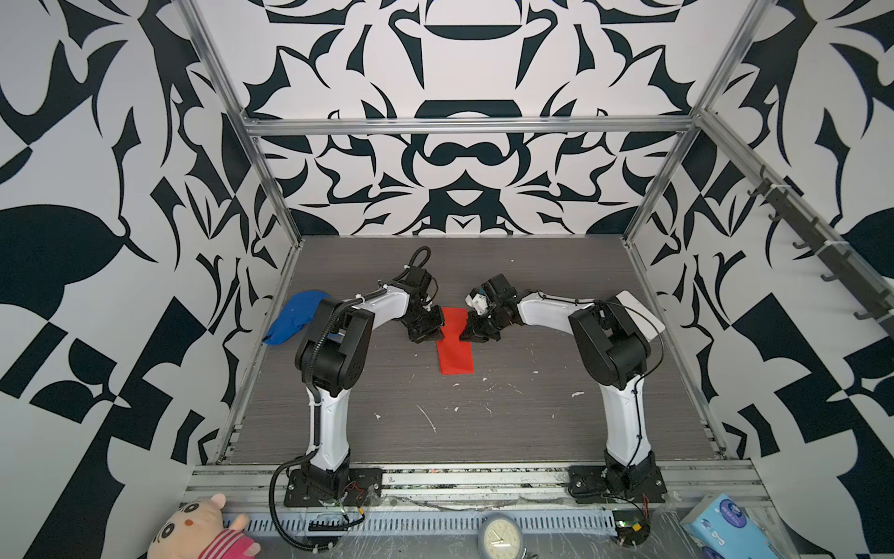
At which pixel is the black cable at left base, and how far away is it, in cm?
(269, 491), 69.8 cm
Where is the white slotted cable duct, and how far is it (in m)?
(399, 521), 0.715 m
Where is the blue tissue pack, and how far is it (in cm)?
(719, 527), 66.4 cm
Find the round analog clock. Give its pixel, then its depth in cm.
(500, 535), 66.3 cm
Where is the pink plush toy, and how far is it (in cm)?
(200, 528), 64.3 cm
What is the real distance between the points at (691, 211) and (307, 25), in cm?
108.0
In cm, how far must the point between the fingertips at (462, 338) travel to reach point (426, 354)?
11.1
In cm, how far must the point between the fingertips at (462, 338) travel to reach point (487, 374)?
12.3
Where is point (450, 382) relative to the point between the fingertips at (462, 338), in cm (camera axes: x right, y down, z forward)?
-3.3, 9.9, -7.8
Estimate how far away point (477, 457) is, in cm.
80.0
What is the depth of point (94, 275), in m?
0.56
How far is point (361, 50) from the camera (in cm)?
83.1
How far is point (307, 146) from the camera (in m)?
1.01
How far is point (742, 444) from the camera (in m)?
0.81
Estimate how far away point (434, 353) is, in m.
0.96
